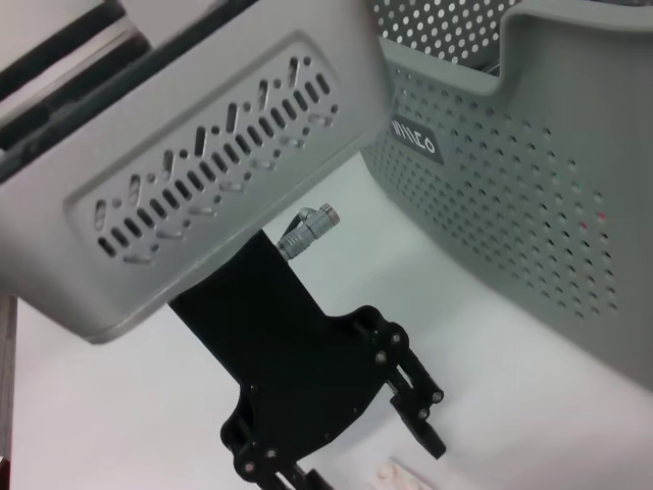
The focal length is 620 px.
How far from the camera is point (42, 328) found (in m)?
0.515

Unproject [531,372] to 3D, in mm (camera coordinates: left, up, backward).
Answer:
(-99, -62, -313)

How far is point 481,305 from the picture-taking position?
1.168 feet

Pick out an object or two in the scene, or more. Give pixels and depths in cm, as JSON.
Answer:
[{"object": "grey-green storage bin", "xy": [530, 174], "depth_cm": 24.8}]

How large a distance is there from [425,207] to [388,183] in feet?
0.211

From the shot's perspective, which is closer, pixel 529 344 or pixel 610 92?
pixel 610 92

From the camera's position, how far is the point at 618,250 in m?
0.229

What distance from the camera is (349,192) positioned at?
1.610ft

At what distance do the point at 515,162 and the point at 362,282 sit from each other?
0.175m

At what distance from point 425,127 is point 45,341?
1.193 ft

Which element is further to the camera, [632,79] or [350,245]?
[350,245]

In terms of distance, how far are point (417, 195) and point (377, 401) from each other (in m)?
0.126

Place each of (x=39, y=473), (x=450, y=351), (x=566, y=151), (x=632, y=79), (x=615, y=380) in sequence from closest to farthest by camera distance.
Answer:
(x=632, y=79)
(x=566, y=151)
(x=615, y=380)
(x=450, y=351)
(x=39, y=473)

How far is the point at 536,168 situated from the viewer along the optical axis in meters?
0.246

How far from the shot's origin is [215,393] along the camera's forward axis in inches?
15.15

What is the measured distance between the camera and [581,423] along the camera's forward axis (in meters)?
0.284

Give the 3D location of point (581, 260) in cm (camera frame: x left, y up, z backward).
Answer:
(-10.1, -0.5, -25.5)

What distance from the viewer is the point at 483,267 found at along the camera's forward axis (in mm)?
351
